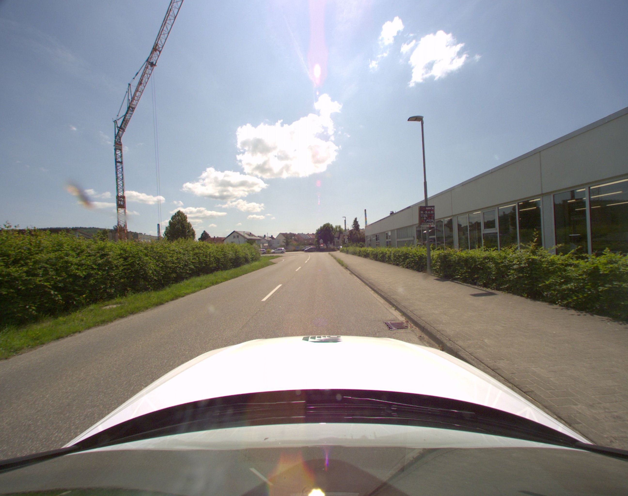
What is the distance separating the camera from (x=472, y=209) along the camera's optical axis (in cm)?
1136

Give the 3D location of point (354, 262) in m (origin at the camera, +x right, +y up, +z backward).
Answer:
(3.01, -1.35, -19.84)

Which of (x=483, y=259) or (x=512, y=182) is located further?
(x=512, y=182)

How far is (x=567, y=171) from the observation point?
272 inches

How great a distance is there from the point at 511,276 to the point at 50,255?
1144 cm

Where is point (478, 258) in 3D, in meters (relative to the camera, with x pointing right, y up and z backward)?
(4.80, -0.34, -7.04)

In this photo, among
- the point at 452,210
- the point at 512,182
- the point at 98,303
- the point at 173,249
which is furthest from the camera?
the point at 452,210

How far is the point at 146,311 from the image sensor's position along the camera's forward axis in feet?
22.4

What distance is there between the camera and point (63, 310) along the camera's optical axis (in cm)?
704

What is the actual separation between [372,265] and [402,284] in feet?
25.4

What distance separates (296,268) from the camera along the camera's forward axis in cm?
1811

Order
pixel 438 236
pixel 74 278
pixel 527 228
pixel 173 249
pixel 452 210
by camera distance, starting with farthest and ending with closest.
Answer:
pixel 438 236, pixel 452 210, pixel 173 249, pixel 527 228, pixel 74 278

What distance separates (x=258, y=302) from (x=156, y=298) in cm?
386

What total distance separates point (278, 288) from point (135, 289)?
5.80 m

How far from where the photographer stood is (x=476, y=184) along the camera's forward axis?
10.9 m

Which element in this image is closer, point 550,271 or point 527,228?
point 550,271

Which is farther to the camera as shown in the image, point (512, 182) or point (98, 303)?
point (512, 182)

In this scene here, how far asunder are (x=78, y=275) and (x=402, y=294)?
9544 mm

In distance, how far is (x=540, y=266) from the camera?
5.05 m

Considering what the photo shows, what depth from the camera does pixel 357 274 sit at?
12088 mm

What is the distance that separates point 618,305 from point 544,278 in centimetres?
127

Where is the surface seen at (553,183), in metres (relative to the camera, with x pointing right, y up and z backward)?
(7.36, 1.95, -7.35)

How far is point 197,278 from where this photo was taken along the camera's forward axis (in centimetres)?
1305
